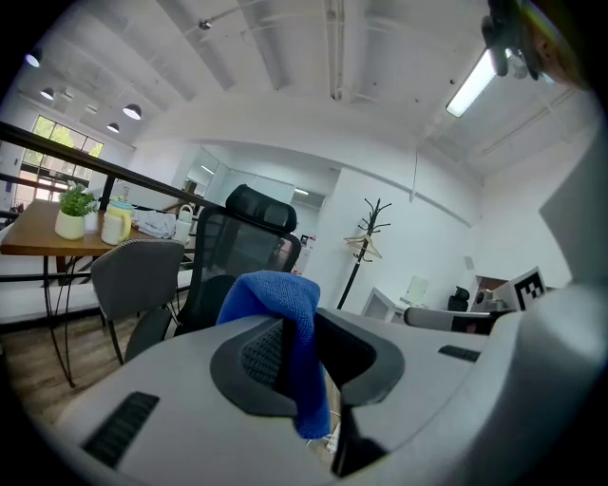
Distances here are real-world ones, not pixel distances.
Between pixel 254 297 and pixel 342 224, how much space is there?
1764mm

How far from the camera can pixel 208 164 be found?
3.480 meters

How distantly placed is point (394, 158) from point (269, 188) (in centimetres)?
325.9

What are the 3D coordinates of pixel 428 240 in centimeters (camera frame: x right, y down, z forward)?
(172.4, 0.5, 158.3)

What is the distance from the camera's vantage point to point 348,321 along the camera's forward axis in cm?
7.8

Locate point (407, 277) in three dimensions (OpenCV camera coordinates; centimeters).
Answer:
(137.7, 49.1, 161.1)

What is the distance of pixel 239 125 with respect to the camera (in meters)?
2.059

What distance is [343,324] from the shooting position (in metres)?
0.075

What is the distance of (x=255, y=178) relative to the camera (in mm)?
4066

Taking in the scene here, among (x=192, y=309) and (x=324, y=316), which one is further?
(x=192, y=309)

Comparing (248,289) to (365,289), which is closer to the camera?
(248,289)

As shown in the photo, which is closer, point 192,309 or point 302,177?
point 192,309

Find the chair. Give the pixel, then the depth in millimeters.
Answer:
(237, 248), 640 millimeters

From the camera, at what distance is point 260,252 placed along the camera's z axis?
2.313 ft

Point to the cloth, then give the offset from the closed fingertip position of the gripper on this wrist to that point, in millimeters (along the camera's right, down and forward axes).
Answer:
(284, 312), offset (-20, -5, -20)

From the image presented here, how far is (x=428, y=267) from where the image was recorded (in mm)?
1567

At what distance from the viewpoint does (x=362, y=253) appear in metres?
1.492

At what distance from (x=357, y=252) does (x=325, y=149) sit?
1.474 metres

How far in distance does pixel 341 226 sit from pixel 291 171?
9.282 ft
